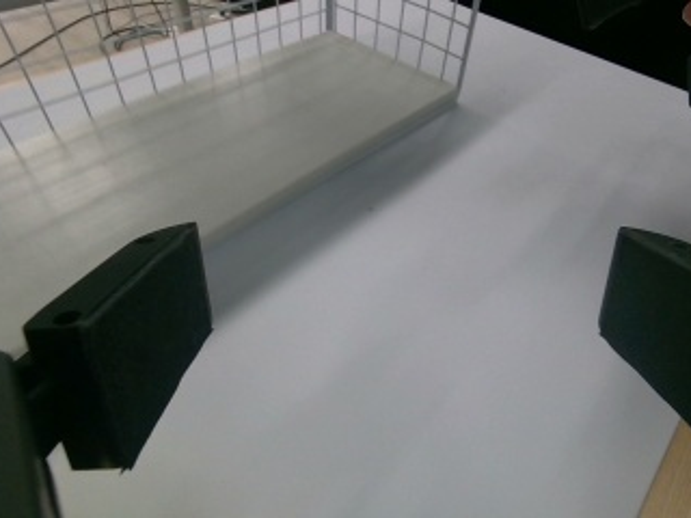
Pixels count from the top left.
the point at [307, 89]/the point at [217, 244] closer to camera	The point at [217, 244].
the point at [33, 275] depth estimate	24.0 centimeters.
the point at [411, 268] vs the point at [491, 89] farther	The point at [491, 89].
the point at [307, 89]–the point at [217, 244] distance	17.0 centimeters.
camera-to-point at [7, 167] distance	29.7 centimeters.
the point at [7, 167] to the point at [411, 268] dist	25.3 centimeters.
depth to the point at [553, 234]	29.7 centimeters.
